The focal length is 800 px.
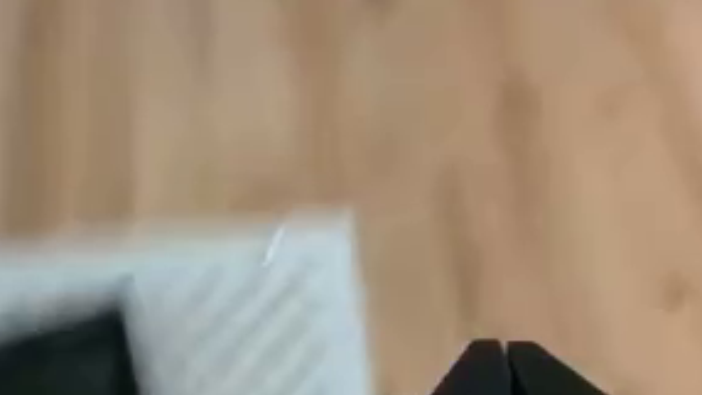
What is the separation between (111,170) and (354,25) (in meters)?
0.187

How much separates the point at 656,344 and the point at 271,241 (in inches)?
9.80

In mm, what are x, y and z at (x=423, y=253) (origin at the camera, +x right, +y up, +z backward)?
(43, -33, -463)

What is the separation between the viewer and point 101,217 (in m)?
0.482

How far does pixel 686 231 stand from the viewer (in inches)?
18.31

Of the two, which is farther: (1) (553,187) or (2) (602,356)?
(1) (553,187)

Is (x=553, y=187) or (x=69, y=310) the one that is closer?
(x=69, y=310)

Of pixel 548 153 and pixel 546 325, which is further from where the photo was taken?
pixel 548 153

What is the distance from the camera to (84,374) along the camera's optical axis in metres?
0.257

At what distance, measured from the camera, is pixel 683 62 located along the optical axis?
0.535 metres

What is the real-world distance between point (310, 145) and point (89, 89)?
0.482 ft

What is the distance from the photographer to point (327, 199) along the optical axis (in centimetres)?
48.4

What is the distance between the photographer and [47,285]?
0.287 meters

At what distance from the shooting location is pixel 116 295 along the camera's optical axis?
0.932ft

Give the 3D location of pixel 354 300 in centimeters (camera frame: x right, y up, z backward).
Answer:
(0.2, -3.6, -28.0)

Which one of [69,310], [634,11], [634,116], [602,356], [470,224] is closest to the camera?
[69,310]

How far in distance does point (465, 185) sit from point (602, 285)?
103 mm

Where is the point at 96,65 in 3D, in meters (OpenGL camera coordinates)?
(-0.162, 0.085, -0.544)

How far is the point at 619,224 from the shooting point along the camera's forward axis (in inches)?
18.45

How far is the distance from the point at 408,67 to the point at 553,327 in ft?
0.665

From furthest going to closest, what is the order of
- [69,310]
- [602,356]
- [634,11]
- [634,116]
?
1. [634,11]
2. [634,116]
3. [602,356]
4. [69,310]

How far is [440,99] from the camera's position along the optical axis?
522 mm

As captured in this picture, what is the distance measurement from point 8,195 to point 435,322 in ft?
0.856
